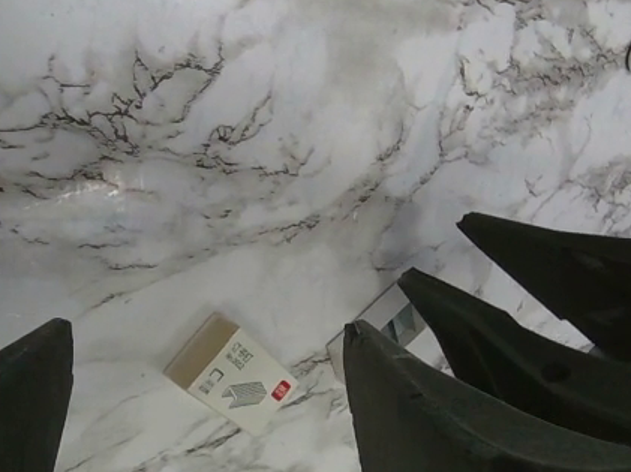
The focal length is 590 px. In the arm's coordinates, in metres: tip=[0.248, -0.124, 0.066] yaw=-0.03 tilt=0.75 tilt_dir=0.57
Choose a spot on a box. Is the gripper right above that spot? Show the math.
Box: at (224, 369)
Where the gripper would land: (111, 255)
Error right in the image ≈ 0.033 m
Error up in the image ≈ -0.052 m
Image right, in the arm's axes = (cos(yaw), sin(yaw)) = (cos(-0.03), sin(-0.03)) = (1.000, -0.030)
Image up, in the arm's axes = (-sin(yaw), cos(yaw)) = (0.030, 1.000)
Move = error right × image right + error up × image up = 0.033 × (1.000, -0.030) + (-0.052) × (0.030, 1.000) = (0.031, -0.053) m
Target = tip + move = (0.248, -0.124) + (0.031, -0.053) = (0.279, -0.177) m
Distance to move = √(0.031² + (-0.053)²) = 0.061 m
Lined up (within 0.02 m)? 0.061 ≥ 0.02, so no
